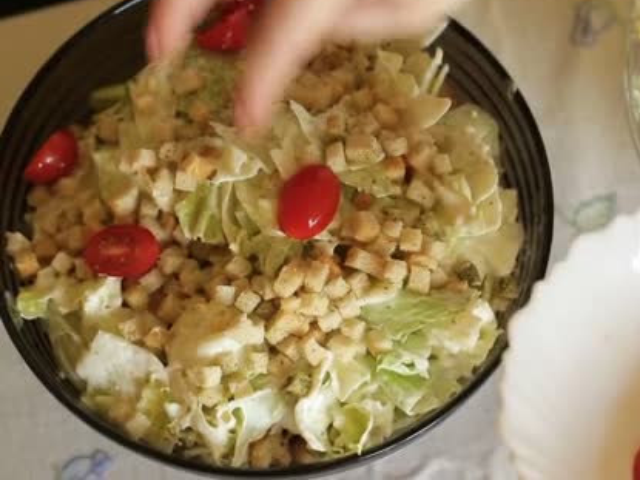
Estimate how far from the lens the sliced tomato wedge at x=122, y=252 is.
Options: 0.805m | 0.466m
Answer: 0.805m
Next: overall length of the sliced tomato wedge at x=122, y=252.
Options: 0.032m | 0.014m | 0.007m
Answer: 0.032m
I need the width of the sliced tomato wedge at x=122, y=252.
Options: 0.022m | 0.097m | 0.205m | 0.046m
Answer: 0.022m
